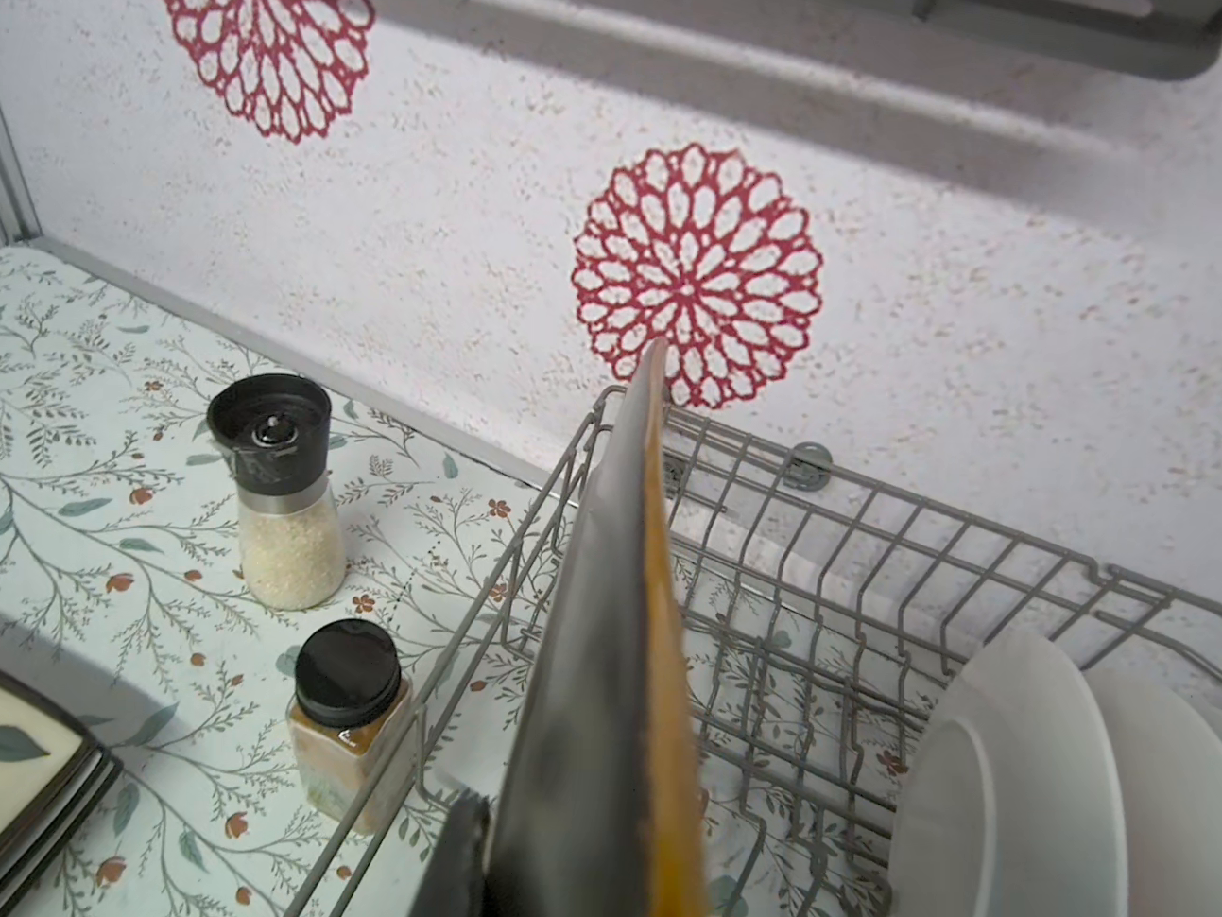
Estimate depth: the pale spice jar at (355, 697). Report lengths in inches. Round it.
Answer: It's roughly 10 inches from the lens.
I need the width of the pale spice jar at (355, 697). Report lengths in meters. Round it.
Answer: About 0.05 meters, judging by the image.
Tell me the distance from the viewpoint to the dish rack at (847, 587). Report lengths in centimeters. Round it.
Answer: It's about 47 centimeters away.
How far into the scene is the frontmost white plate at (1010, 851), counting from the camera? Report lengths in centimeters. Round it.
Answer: Maybe 20 centimeters.
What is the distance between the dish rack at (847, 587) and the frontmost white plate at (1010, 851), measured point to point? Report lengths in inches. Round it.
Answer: Around 11 inches, point to point.
